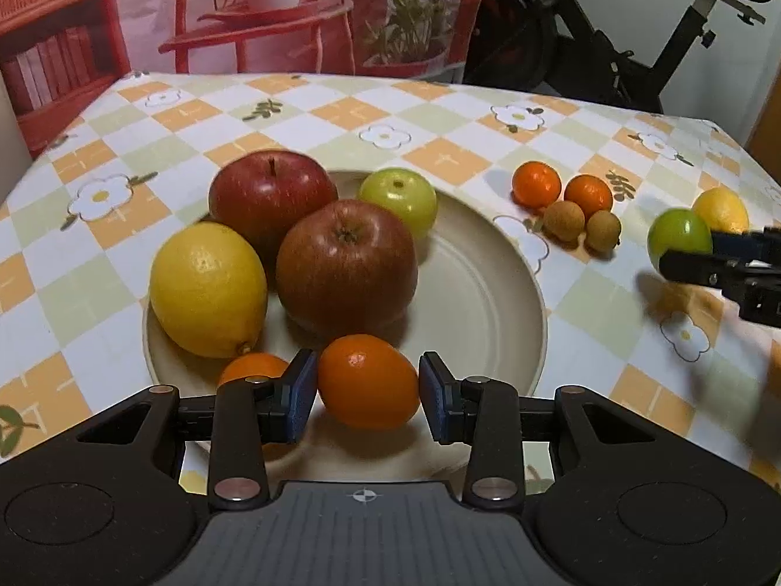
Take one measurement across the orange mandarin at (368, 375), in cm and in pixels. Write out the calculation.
Real span ≈ 3.4 cm
Endpoints: (368, 335), (368, 430)
Apparent span = 430 − 335 = 95 px
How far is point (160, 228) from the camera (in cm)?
26.8
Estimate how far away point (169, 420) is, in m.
0.084
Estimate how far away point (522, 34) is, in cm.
118.3
